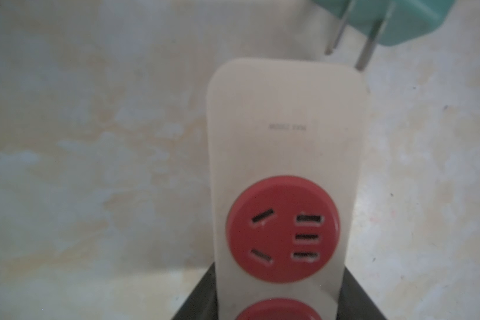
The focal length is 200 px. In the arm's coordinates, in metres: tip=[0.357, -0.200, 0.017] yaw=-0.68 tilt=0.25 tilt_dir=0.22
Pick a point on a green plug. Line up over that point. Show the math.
Green plug: pixel (395, 4)
Going straight down, the gripper lands at: (268, 257)
Gap right in the image ≈ 0.035 m
Gap up in the image ≈ 0.098 m
Image right, in the arm's axes = (cos(yaw), sin(yaw)) = (cos(-0.68), sin(-0.68)) = (0.778, -0.629)
Image up, in the arm's axes = (-sin(yaw), cos(yaw)) = (0.629, 0.778)
Move = gap right × image right + gap up × image up = 0.035 × (0.778, -0.629) + 0.098 × (0.629, 0.778) = (0.089, 0.054) m
New position = tip + move = (0.357, -0.200) + (0.089, 0.054) = (0.446, -0.146) m
Length of the move = √(0.089² + 0.054²) = 0.104 m
Lined up before moving (within 0.02 m)? 0.104 ≥ 0.02, so no
